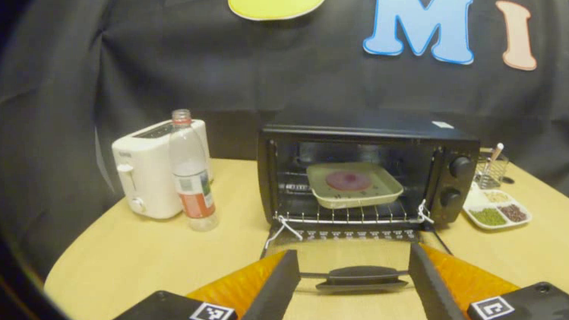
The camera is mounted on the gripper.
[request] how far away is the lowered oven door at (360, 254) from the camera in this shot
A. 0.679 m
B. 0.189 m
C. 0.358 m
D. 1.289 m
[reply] C
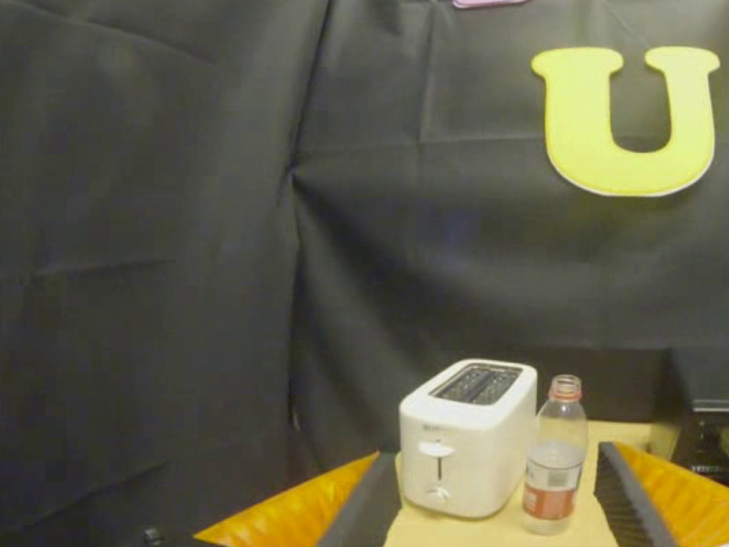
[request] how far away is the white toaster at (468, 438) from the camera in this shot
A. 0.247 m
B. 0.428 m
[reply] B
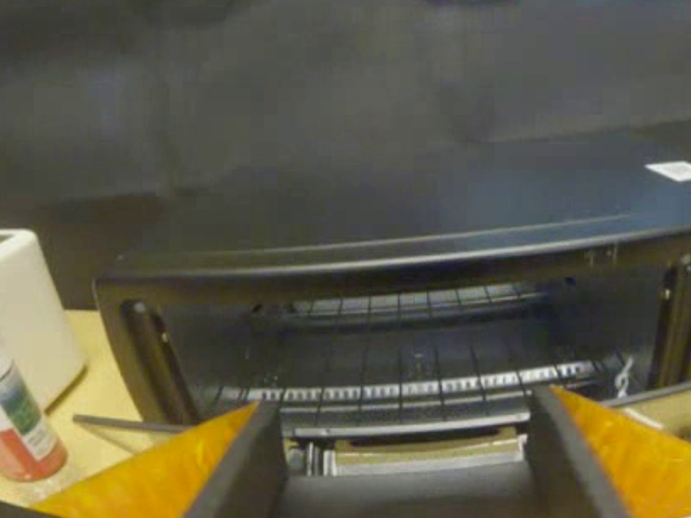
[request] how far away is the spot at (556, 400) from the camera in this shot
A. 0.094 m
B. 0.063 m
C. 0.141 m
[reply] C
